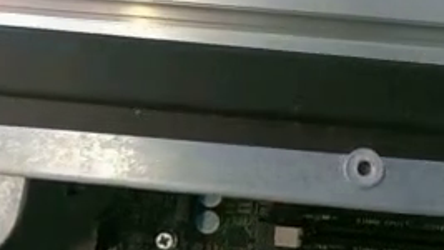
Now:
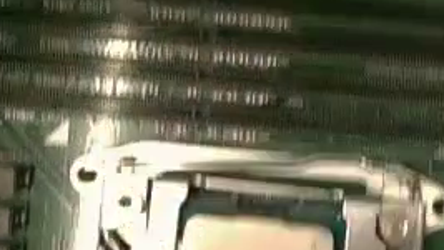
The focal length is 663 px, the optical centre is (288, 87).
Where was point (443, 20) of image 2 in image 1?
out of view
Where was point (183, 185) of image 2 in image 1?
out of view
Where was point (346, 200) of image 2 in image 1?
out of view
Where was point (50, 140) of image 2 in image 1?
out of view
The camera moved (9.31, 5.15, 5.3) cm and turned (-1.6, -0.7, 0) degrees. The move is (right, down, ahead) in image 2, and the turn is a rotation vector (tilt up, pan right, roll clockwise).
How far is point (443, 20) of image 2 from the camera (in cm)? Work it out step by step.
Match in image 1: out of view, so can't triangulate
Depth by eye ≈ 17.3 cm
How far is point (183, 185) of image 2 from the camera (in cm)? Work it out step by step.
Match in image 1: out of view, so can't triangulate
Depth by eye ≈ 16.8 cm
